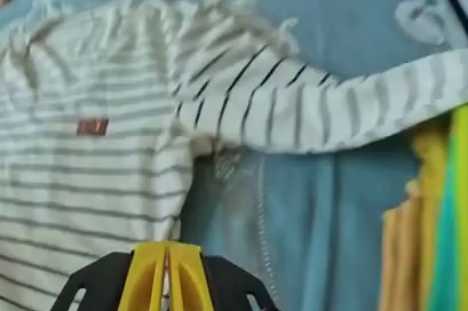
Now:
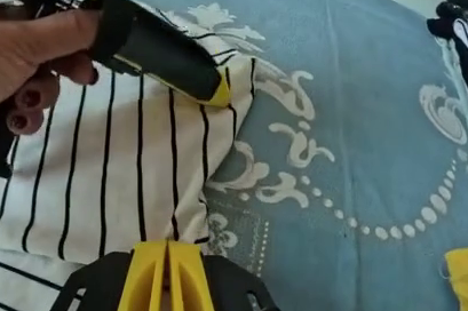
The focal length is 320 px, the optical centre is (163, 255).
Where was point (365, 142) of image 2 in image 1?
[342, 62]
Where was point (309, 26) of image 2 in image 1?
out of view
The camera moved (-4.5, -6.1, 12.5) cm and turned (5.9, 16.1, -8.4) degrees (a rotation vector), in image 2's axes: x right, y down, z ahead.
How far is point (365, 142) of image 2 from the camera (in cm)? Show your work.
In image 1: (342, 62)
Lens distortion: too large to triangulate
Depth by eye ~ 26.0 cm
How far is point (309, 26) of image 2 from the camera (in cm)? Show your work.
In image 1: out of view, so can't triangulate
Depth by eye ~ 33.1 cm
